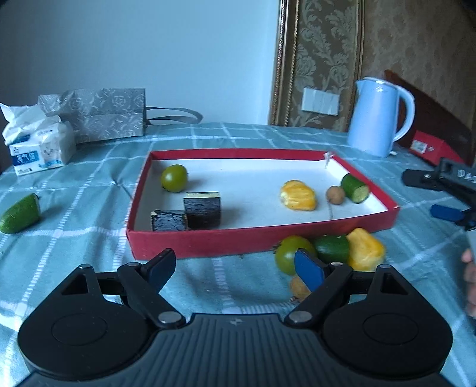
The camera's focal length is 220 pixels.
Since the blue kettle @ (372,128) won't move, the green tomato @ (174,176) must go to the right in the image to meet it.
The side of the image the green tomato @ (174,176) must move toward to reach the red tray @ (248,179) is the right.
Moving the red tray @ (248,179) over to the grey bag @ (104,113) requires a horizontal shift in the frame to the left.
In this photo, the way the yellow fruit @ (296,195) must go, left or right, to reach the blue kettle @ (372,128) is right.
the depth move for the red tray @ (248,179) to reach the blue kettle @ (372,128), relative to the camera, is farther
